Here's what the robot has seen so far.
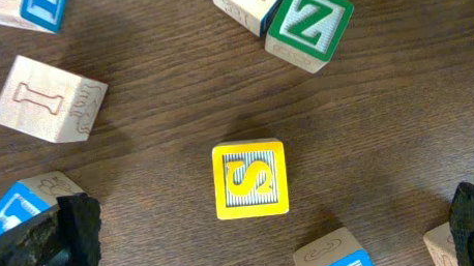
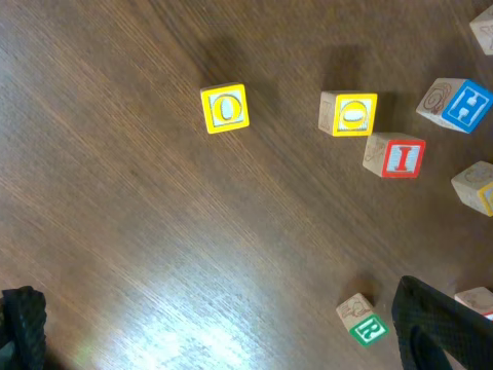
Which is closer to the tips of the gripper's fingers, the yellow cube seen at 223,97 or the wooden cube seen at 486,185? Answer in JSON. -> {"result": "yellow cube"}
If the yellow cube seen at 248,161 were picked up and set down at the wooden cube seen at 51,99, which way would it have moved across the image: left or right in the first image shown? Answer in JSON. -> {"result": "left"}
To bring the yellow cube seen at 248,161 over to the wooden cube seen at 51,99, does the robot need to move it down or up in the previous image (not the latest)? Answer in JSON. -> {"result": "up"}
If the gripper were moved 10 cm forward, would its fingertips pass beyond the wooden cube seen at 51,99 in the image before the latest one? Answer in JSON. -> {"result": true}
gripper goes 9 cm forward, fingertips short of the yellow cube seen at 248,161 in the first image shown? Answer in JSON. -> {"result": false}
